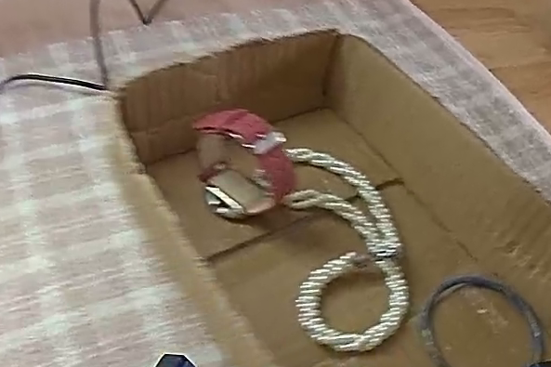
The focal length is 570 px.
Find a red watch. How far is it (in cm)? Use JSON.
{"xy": [235, 193], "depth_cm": 31.4}
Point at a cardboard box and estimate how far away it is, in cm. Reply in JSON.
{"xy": [467, 215], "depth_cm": 34.2}
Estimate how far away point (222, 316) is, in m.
0.227
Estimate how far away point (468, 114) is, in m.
0.439
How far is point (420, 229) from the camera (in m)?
0.348
